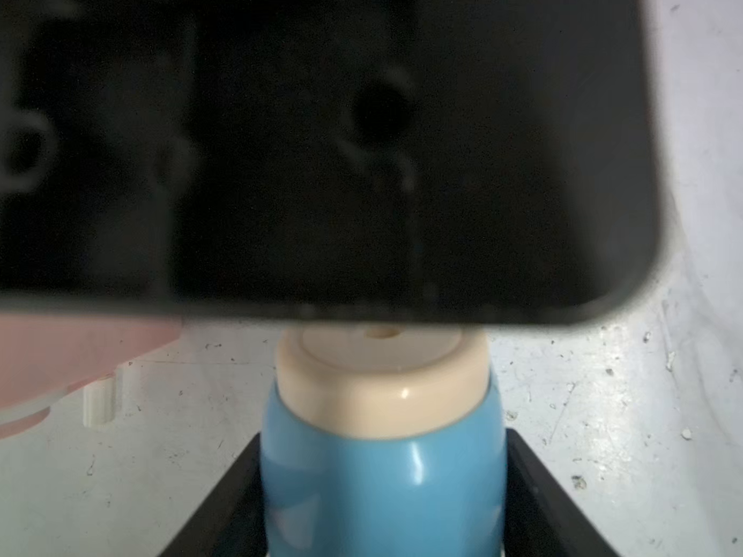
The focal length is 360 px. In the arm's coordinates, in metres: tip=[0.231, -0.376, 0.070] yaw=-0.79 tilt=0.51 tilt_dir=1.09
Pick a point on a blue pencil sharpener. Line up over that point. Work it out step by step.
Blue pencil sharpener: pixel (383, 480)
Spot straight below the gripper: (365, 443)
Error right in the picture ≈ 0.009 m
Error up in the picture ≈ 0.012 m, ignoring height (the point only appears below the landing spot because of the viewpoint)
Picture right, in the arm's axes = (cos(yaw), sin(yaw)) = (cos(-0.79), sin(-0.79)) = (0.704, -0.710)
Picture up, in the arm's axes = (-sin(yaw), cos(yaw)) = (0.710, 0.704)
Move = error right × picture right + error up × picture up = 0.009 × (0.704, -0.710) + 0.012 × (0.710, 0.704) = (0.015, 0.002) m
New position = tip + move = (0.231, -0.376) + (0.015, 0.002) = (0.246, -0.374) m
Distance to move = √(0.015² + 0.002²) = 0.015 m
Lined up before moving (within 0.02 m)? 0.015 < 0.02, so yes
